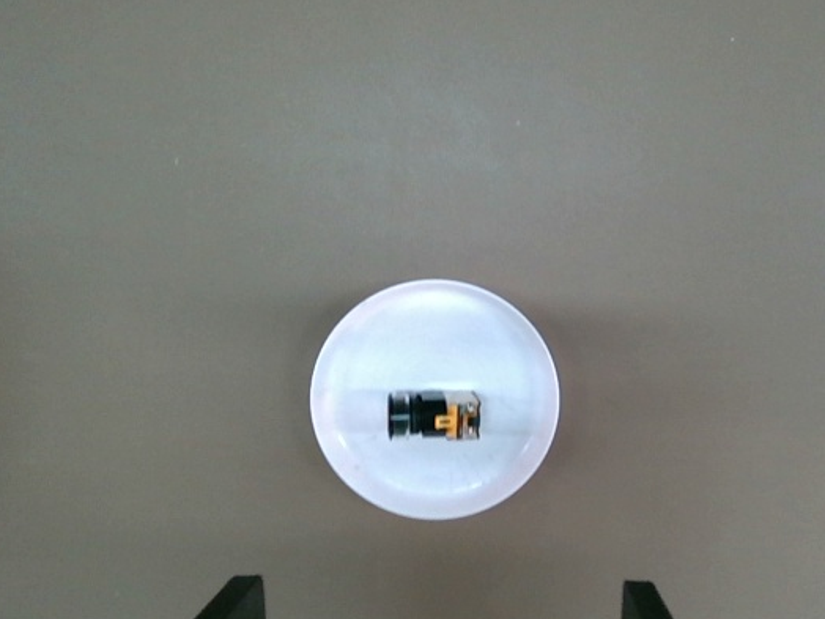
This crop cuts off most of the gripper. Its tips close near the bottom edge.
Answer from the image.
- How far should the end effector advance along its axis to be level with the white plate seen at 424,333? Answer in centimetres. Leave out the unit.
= 30.4
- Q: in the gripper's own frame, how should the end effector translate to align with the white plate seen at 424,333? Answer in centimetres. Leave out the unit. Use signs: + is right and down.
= (-3.5, -5.6)
